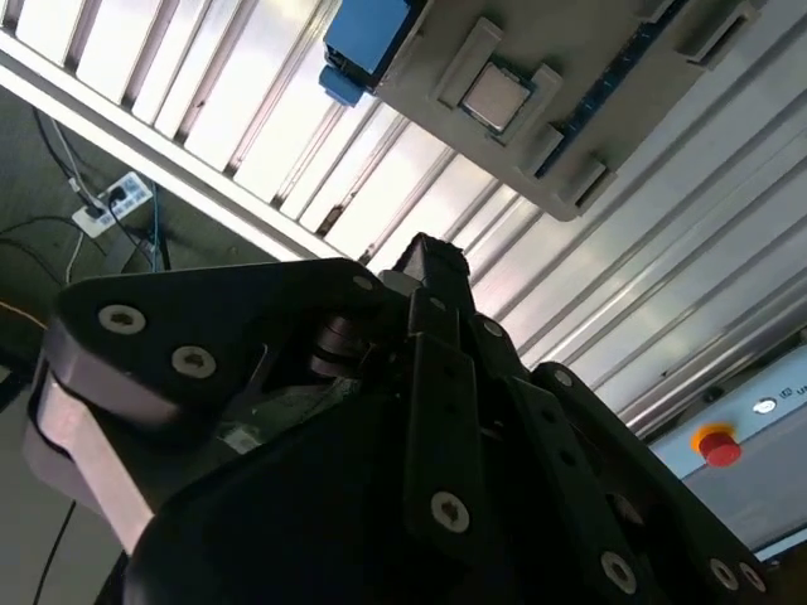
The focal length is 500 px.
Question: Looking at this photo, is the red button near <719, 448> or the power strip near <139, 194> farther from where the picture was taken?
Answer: Of the red button near <719, 448> and the power strip near <139, 194>, the more distant from the viewpoint is the power strip.

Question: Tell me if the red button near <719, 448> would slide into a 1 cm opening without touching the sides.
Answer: no

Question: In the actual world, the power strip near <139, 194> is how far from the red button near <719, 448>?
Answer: The real-world distance between the power strip near <139, 194> and the red button near <719, 448> is approximately 51.0 in.

